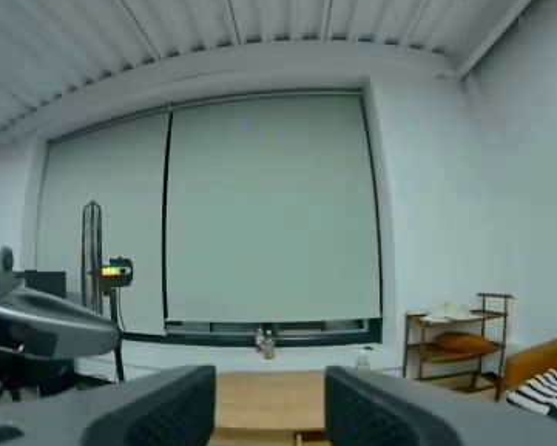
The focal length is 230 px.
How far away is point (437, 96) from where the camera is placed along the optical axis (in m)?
1.843

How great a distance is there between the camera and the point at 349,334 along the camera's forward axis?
6.184 feet

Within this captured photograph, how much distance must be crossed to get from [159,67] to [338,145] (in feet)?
5.970

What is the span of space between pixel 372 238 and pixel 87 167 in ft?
9.507

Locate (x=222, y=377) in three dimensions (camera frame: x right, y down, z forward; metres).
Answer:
(-0.309, 0.862, 1.125)

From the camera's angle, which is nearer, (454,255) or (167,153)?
(454,255)

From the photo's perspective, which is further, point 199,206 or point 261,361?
point 199,206

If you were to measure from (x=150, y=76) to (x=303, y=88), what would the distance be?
1.441 metres

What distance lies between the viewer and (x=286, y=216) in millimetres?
1883

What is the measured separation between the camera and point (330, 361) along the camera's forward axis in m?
1.462

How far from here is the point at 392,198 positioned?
5.467 ft

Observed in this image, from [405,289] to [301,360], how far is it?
0.906 meters

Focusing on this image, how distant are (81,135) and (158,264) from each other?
1.889 meters

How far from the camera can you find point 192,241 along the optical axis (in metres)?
1.869

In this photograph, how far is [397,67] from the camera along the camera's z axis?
73.50 inches

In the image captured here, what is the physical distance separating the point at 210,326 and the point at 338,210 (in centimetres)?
154.8

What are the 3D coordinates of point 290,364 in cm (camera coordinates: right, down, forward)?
(9.5, 99.2, 146.7)

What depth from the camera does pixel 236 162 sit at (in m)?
1.982

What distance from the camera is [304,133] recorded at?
79.39 inches

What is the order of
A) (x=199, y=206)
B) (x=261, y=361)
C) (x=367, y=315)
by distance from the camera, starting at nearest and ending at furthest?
1. (x=261, y=361)
2. (x=367, y=315)
3. (x=199, y=206)

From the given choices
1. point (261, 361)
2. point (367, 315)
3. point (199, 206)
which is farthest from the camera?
point (199, 206)

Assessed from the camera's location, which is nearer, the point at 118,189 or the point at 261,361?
the point at 261,361

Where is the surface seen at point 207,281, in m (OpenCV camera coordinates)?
(-0.575, 0.469, 1.804)
